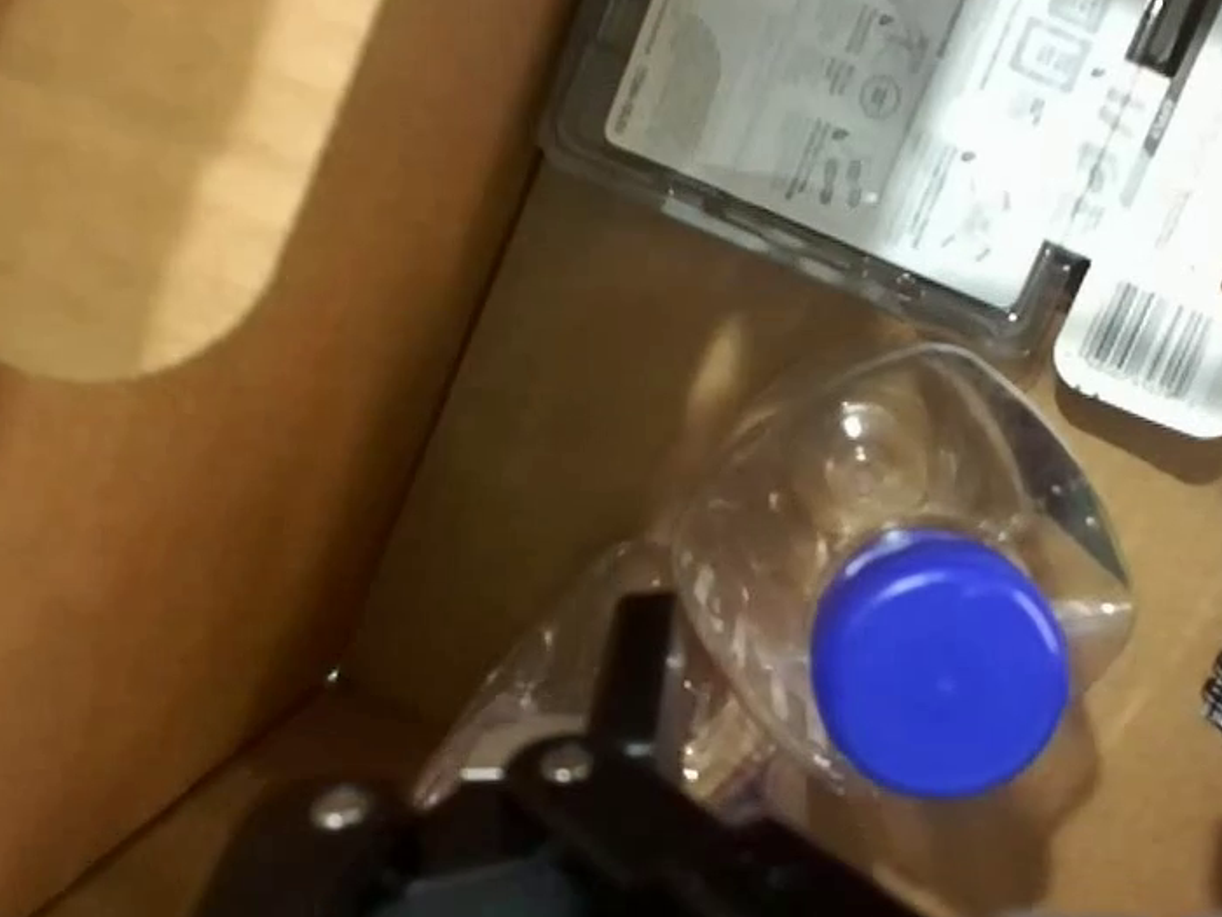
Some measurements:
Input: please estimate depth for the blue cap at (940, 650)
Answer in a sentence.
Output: Relative to the camera, the blue cap at (940, 650) sits at a depth of 15.4 cm.
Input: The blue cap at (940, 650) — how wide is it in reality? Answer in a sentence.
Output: The blue cap at (940, 650) has a width of 3.1 cm.
